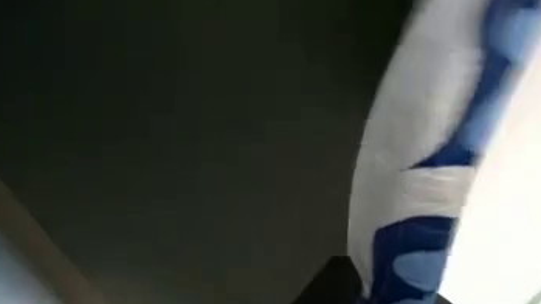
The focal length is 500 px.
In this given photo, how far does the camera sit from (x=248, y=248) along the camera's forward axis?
0.745 ft

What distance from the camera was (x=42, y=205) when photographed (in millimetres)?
250

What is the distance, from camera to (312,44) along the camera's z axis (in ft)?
0.614

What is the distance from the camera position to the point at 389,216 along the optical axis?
0.068 meters

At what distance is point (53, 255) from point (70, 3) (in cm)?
12.4

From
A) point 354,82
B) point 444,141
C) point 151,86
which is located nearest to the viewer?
point 444,141

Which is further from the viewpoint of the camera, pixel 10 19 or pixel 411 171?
pixel 10 19

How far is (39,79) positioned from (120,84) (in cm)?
3.7

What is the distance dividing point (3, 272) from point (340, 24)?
8.49 inches

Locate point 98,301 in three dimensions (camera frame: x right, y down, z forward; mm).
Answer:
(-88, 77, 264)

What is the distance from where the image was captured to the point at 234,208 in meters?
0.222

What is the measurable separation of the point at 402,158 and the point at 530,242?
11.6 cm

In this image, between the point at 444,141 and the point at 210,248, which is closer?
the point at 444,141

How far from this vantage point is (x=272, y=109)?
20.1cm

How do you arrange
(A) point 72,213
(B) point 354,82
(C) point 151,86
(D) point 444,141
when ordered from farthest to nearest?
(A) point 72,213
(C) point 151,86
(B) point 354,82
(D) point 444,141

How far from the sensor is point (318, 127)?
198mm

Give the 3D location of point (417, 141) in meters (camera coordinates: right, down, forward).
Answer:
(0.020, -0.001, 0.066)

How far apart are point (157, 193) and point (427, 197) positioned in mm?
179

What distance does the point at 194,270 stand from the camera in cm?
24.0

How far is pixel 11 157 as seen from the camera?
0.803 feet

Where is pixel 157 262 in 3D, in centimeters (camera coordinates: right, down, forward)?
(-5.4, 5.3, 24.5)

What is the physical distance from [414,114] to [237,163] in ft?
0.495

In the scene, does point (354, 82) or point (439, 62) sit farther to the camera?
point (354, 82)
